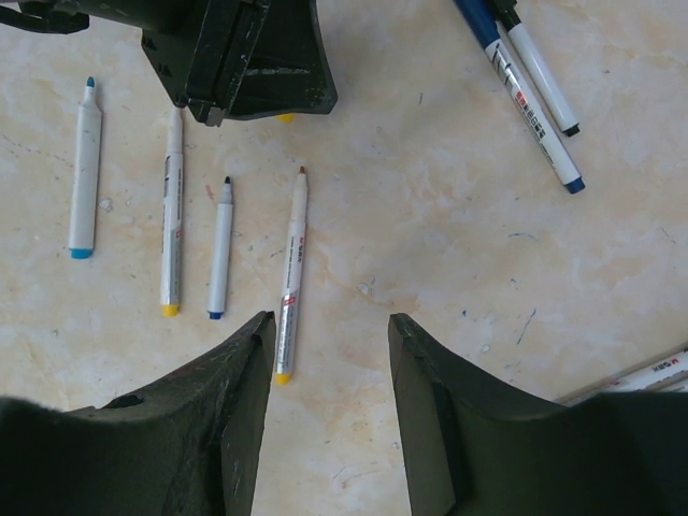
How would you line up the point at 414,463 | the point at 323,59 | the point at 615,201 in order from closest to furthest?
the point at 414,463
the point at 323,59
the point at 615,201

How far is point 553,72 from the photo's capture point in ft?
0.816

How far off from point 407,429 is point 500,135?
0.200m

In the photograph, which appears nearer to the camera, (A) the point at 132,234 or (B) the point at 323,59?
(B) the point at 323,59

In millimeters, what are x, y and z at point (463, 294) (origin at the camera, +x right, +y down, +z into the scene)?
(74, 20, 259)

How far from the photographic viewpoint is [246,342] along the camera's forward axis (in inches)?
4.35

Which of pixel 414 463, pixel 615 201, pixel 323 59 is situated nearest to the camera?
pixel 414 463

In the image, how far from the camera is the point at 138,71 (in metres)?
0.259

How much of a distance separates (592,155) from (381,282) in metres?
0.148

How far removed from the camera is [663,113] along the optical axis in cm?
24.8

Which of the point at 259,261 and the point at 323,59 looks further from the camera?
the point at 259,261

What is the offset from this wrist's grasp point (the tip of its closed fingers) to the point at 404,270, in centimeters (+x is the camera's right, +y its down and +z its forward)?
(4.1, -1.5, 11.0)

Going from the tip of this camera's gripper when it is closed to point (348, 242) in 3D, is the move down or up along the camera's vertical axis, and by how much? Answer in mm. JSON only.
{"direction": "up", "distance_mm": 32}

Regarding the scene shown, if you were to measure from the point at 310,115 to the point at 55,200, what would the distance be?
17.1 cm

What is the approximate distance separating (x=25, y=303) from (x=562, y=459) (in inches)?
12.75

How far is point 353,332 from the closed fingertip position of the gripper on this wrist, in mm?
117

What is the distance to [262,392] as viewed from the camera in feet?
0.406

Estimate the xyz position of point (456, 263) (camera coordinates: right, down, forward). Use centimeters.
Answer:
(6.9, 0.1, 25.8)

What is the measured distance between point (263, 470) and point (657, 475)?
0.909 feet

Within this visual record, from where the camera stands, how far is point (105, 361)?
0.888 ft

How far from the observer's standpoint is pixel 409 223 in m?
0.257

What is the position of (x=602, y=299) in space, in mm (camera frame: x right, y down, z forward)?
(158, 23, 255)

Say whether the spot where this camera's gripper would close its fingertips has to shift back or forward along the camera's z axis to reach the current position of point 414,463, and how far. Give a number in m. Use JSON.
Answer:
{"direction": "back", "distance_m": 0.047}

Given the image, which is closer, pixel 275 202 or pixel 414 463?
pixel 414 463

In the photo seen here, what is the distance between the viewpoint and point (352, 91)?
254 millimetres

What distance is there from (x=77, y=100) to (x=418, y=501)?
0.961ft

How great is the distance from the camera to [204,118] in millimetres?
163
